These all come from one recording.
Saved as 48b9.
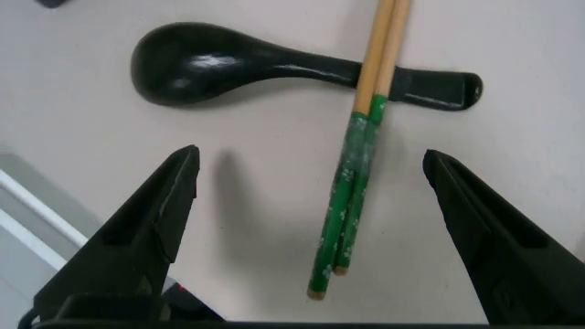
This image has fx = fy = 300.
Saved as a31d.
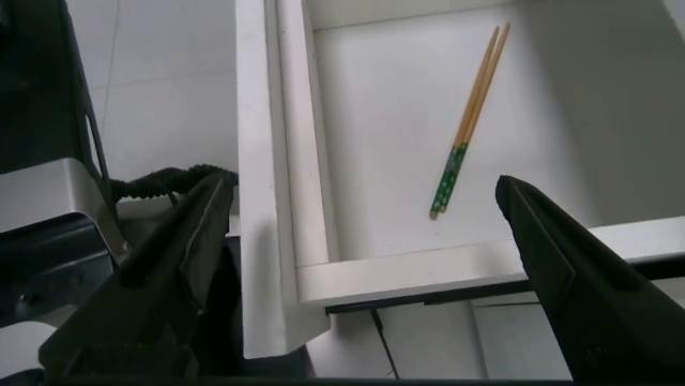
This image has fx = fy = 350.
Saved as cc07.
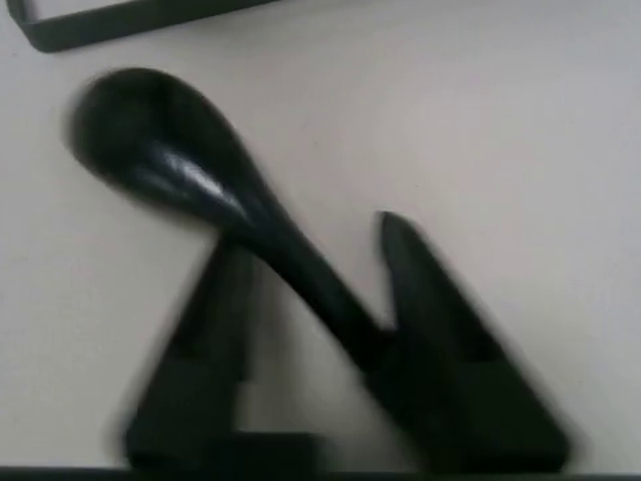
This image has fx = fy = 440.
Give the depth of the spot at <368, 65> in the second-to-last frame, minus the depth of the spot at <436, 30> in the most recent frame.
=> 238 millimetres
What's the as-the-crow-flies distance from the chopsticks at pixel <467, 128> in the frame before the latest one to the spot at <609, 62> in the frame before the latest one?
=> approx. 154 millimetres
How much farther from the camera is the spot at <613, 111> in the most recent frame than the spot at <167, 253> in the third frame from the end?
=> 47 millimetres
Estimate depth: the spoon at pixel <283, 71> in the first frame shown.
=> approx. 129 millimetres
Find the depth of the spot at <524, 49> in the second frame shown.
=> approx. 348 millimetres
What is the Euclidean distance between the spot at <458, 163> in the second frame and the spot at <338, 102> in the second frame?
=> approx. 137 millimetres
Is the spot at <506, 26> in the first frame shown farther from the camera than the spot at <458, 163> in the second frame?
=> no
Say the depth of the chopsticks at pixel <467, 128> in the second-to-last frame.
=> approx. 331 millimetres
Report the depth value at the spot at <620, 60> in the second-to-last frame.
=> approx. 332 millimetres
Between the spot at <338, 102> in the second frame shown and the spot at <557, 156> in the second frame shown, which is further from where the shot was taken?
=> the spot at <338, 102> in the second frame shown
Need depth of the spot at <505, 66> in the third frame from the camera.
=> approx. 134 millimetres
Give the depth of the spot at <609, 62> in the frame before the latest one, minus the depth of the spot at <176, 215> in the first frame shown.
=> 238 millimetres
